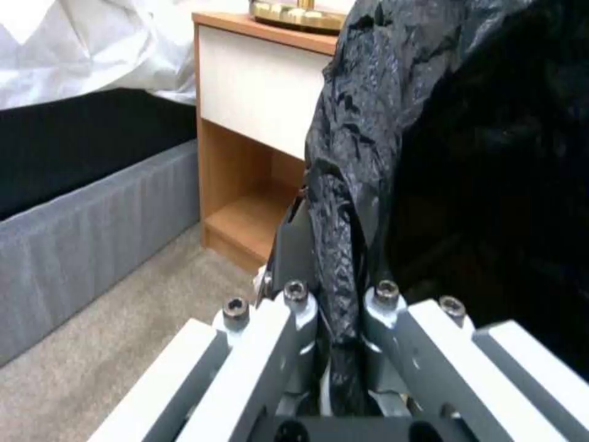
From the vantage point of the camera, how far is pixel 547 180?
0.181m

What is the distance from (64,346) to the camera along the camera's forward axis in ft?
1.832

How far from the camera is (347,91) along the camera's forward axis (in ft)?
0.386

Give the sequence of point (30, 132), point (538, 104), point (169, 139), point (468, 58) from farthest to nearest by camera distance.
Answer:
point (169, 139) → point (30, 132) → point (538, 104) → point (468, 58)

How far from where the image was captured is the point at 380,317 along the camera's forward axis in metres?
0.090

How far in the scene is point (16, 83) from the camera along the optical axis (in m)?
0.417

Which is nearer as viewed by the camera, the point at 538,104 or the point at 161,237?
the point at 538,104

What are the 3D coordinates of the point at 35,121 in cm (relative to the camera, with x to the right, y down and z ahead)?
(-42.2, -12.1, 48.8)

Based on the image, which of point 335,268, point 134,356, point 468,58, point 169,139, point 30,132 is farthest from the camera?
point 169,139

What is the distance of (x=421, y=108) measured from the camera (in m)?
0.115

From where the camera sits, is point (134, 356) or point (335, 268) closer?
point (335, 268)

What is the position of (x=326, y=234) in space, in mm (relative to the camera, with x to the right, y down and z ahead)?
(12, 4, 103)

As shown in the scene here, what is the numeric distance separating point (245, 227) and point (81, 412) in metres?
0.431

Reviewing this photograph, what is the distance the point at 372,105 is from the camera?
4.46 inches

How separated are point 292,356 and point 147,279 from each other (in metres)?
0.704

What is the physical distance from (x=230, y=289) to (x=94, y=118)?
382mm

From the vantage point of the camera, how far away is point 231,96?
2.055 feet

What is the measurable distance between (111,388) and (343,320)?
56.7 centimetres

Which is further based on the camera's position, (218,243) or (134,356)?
(218,243)

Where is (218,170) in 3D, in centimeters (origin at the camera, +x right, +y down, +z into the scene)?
(-19.4, -9.8, 78.2)

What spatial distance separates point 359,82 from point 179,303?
632mm

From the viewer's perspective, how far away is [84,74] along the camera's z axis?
48.3 centimetres

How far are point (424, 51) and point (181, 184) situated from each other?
30.28 inches
